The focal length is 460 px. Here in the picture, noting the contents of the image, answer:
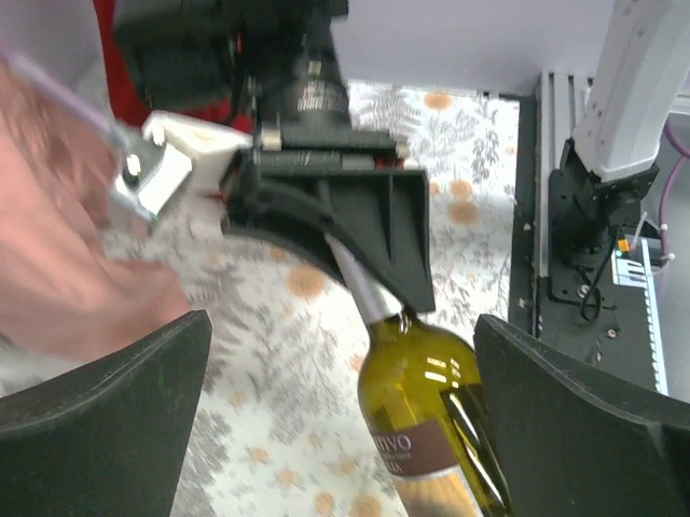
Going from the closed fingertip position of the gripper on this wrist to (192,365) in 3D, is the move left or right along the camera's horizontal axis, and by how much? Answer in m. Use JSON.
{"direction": "left", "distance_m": 0.043}

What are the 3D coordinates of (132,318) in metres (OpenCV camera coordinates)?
(-0.184, 0.052, 0.401)

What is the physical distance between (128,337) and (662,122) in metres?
0.494

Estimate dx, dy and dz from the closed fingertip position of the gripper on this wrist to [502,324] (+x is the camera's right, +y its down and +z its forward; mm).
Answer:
(44, -2, -21)

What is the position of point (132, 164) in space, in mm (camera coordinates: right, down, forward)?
(-97, -43, 212)

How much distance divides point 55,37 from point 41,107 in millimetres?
341

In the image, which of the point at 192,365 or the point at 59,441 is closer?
the point at 59,441

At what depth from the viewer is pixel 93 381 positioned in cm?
8.8

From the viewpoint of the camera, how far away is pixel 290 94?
255 mm

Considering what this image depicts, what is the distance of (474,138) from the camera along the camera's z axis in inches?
26.49

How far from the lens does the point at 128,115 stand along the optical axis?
1.946 feet

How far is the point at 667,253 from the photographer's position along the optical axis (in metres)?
0.552

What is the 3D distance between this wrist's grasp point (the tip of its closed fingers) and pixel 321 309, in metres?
0.388

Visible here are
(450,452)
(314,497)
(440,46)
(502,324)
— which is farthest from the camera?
(440,46)

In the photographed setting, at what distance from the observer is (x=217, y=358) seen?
19.94 inches

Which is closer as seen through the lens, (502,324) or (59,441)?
(59,441)

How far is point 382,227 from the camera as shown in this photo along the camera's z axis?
0.252 metres

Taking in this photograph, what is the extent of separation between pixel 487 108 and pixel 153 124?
601 mm

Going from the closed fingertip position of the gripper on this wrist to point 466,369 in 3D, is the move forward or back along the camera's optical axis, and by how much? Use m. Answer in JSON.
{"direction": "forward", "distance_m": 0.088}

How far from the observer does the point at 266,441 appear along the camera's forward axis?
459 millimetres

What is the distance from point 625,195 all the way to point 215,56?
395 millimetres

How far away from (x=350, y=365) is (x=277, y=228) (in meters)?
0.263

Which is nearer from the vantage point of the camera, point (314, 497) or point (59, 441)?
point (59, 441)

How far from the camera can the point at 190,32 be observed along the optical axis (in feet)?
0.820

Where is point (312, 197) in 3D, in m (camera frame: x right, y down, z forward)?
(-0.016, -0.030, 0.230)

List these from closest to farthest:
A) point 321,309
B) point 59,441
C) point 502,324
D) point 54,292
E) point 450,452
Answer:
point 59,441 → point 502,324 → point 450,452 → point 54,292 → point 321,309

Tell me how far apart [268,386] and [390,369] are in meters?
0.282
